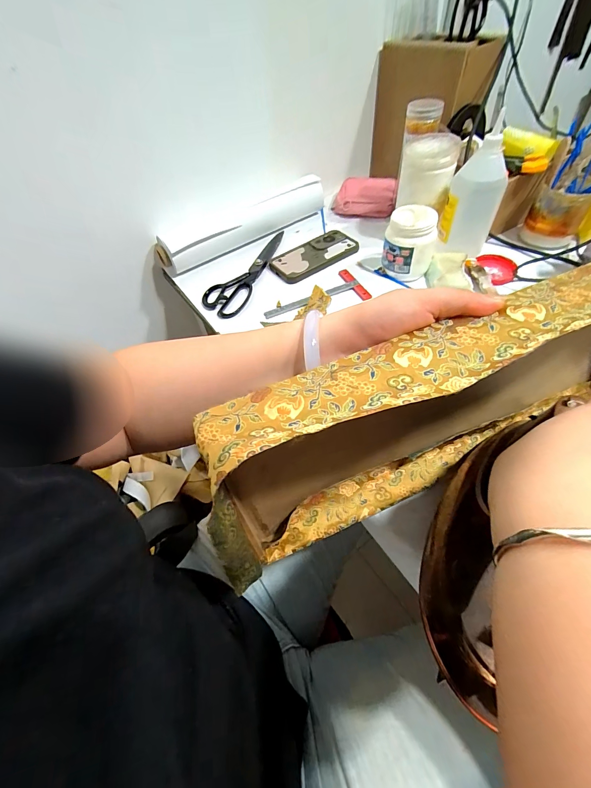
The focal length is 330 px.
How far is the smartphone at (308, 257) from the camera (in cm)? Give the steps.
Edges: (276, 275), (350, 238)
Actual size across the line of sight ≈ 15.5 cm
Size in the image = √((350 - 276)² + (275 - 238)²) = 83 px
Depth = focal length · actual size / size in the image = 330 · 15.5 / 83 = 61.6 cm
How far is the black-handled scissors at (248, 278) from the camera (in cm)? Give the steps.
Edges: (201, 303), (282, 237)
Actual size across the line of sight ≈ 19.3 cm
Size in the image = √((282 - 201)² + (303 - 237)²) = 104 px
Depth = focal length · actual size / size in the image = 330 · 19.3 / 104 = 61.2 cm
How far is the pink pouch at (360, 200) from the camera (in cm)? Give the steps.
Edges: (334, 198), (395, 201)
Actual size across the line of sight ≈ 13.3 cm
Size in the image = √((395 - 334)² + (201 - 198)²) = 61 px
Depth = focal length · actual size / size in the image = 330 · 13.3 / 61 = 72.0 cm
